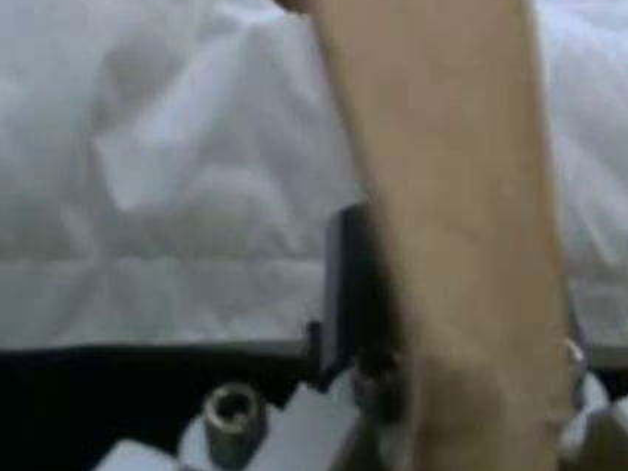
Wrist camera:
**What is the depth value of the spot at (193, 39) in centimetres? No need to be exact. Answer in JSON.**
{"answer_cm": 45}

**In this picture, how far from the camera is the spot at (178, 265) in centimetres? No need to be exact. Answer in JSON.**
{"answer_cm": 45}

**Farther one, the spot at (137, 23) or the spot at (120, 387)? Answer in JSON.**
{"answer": "spot at (120, 387)"}

